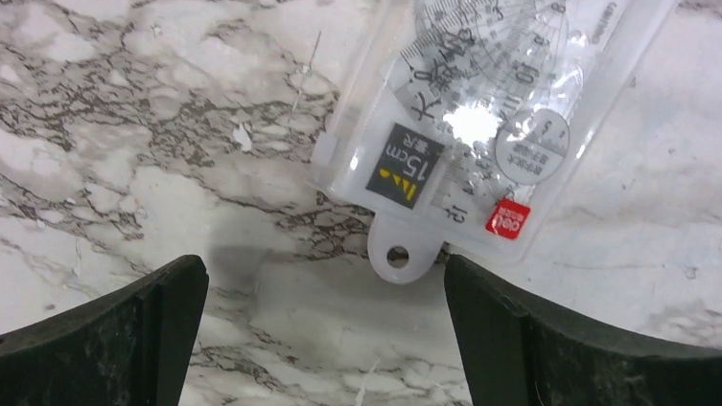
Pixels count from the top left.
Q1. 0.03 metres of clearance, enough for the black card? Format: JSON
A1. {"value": true}

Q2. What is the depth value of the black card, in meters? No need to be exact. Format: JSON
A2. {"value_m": 0.14}

